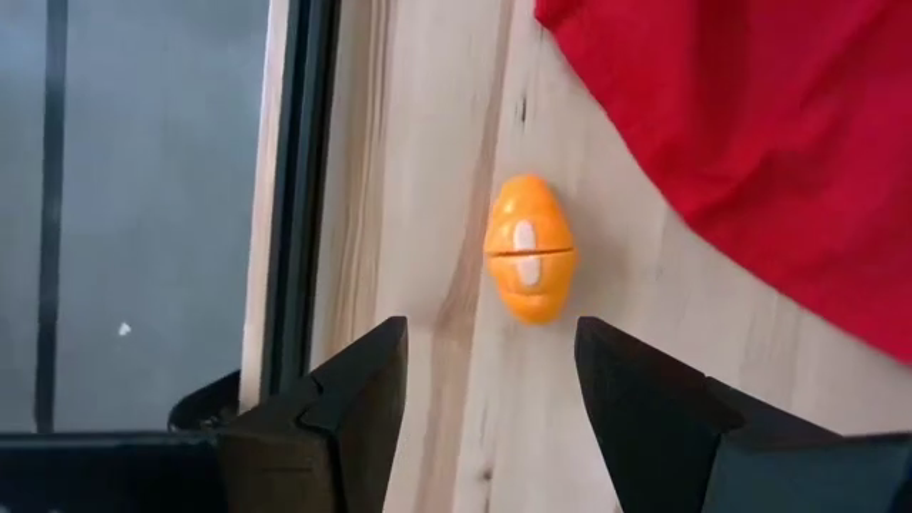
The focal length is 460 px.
Approach-axis distance from fingertips to the orange toy fruit at column 527, row 267, please.
A. 17.6 cm
B. 9.9 cm
B.
Align with the orange toy fruit at column 527, row 267: left or right?
A. left
B. right
B.
